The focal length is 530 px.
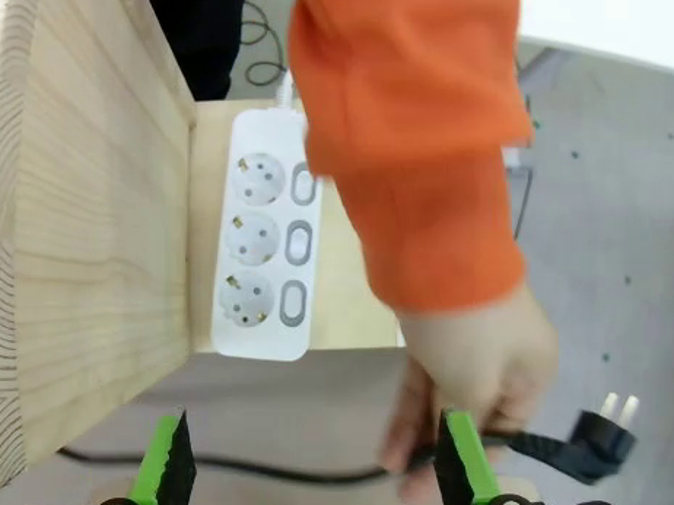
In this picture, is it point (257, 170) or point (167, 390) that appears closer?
point (257, 170)

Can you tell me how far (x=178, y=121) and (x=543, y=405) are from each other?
4.512 feet

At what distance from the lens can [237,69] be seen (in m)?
1.427

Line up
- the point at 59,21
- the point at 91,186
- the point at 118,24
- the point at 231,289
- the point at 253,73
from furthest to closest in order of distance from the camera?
the point at 253,73, the point at 231,289, the point at 118,24, the point at 91,186, the point at 59,21

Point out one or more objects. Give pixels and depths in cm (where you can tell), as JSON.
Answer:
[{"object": "white power strip", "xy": [264, 256], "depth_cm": 36.3}, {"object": "cable", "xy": [273, 470]}]

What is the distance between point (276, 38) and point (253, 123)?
119.5cm

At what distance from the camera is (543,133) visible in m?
1.495

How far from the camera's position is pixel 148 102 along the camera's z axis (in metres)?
0.268

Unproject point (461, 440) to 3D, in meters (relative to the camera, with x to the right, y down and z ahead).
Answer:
(0.030, 0.044, 0.119)

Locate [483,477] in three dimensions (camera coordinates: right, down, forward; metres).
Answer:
(0.033, 0.049, 0.106)

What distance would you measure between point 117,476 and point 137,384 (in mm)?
241

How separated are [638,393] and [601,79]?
3.310ft

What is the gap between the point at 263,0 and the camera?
146.2 cm

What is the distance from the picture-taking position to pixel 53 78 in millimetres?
144

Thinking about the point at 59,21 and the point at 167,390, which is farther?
the point at 167,390

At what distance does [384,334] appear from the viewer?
40.6 cm

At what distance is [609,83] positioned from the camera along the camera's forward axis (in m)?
1.541

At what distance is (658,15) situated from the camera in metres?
0.544
